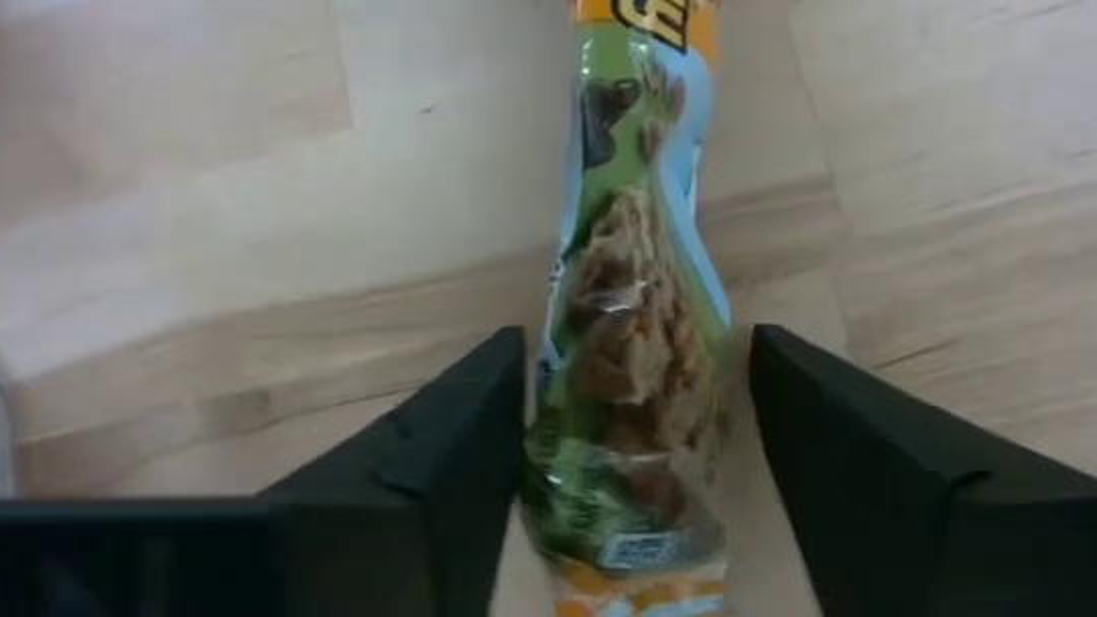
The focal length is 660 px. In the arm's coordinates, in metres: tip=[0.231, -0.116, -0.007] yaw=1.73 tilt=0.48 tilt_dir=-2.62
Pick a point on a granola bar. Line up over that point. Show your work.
Granola bar: at (630, 234)
Where the gripper would land: (657, 365)
Gap right in the picture ≈ -0.001 m
Gap up in the picture ≈ 0.019 m
Picture right, in the arm's axes = (cos(yaw), sin(yaw)) = (cos(1.73), sin(1.73)) = (-0.159, 0.987)
Picture up, in the arm's axes = (-sin(yaw), cos(yaw)) = (-0.987, -0.159)
Move = gap right · picture right + gap up · picture up = -0.001 · (-0.159, 0.987) + 0.019 · (-0.987, -0.159) = (-0.019, -0.004) m
Target = tip + move = (0.231, -0.116) + (-0.019, -0.004) = (0.212, -0.120) m
Length of the move = √((-0.019)² + (-0.004)²) = 0.019 m
Lined up before moving (within 0.02 m)? 0.019 < 0.02, so yes
